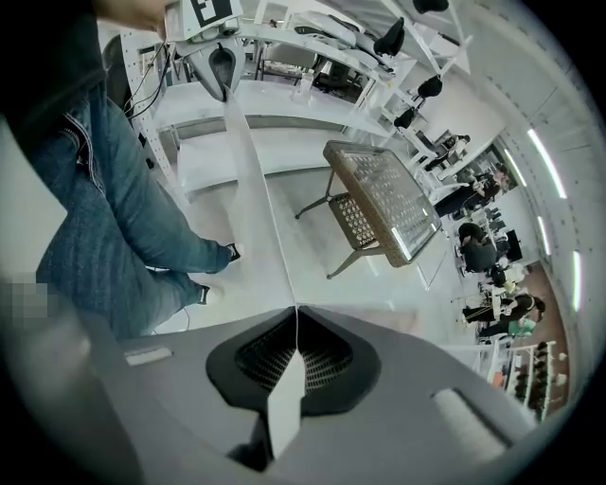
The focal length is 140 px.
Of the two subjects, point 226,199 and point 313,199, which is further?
point 313,199

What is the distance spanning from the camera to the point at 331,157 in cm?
59.2

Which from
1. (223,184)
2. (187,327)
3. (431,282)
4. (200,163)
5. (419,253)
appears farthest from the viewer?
(431,282)

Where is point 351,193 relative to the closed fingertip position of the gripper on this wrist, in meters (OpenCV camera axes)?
(0.223, -0.240, 0.460)

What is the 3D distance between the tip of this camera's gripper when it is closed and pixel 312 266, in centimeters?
94.6

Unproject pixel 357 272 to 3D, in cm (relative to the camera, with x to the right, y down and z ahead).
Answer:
(47.6, 28.3, 112.5)

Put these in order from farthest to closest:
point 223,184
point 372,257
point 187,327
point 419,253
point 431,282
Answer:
point 431,282, point 372,257, point 223,184, point 187,327, point 419,253

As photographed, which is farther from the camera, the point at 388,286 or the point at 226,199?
the point at 388,286

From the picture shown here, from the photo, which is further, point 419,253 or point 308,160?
point 308,160

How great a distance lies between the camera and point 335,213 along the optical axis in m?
0.89

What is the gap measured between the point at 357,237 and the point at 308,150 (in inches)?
38.77

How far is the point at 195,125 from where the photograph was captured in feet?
2.85

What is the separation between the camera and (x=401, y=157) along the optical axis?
2.51 meters

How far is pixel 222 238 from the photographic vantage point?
3.009ft

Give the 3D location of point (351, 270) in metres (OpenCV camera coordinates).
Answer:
(0.421, 0.262, 1.116)

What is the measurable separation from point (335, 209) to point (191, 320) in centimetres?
112.2

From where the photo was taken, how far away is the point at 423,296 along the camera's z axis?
1.28m

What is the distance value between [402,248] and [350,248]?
0.76m

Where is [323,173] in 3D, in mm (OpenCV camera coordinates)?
(249, -690, 1449)

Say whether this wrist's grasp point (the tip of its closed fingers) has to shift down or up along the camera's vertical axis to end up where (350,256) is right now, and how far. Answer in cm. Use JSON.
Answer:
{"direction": "down", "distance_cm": 5.3}

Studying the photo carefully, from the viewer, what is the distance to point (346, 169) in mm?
548

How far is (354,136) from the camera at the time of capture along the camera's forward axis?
5.397 feet

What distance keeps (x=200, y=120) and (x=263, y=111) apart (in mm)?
772

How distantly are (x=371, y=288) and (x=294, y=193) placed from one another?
106.1 centimetres

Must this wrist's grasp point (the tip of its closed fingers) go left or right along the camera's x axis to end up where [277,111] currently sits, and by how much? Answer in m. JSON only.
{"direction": "left", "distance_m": 0.115}

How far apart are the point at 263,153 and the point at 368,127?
96.3 cm

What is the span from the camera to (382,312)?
1054 mm
